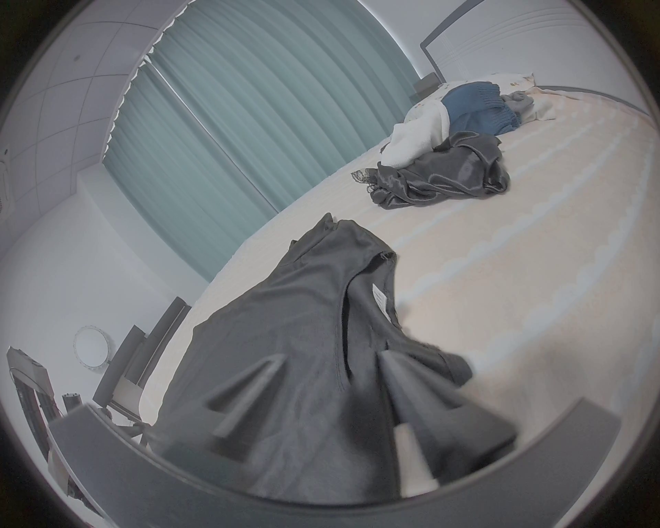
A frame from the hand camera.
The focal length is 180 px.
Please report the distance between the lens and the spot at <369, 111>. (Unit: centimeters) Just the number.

112

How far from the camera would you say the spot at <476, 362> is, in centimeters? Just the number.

8

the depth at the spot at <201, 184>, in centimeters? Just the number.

148

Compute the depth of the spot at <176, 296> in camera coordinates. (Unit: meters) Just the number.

1.89

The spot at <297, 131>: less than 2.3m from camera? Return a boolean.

True

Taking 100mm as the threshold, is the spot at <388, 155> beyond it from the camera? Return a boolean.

True

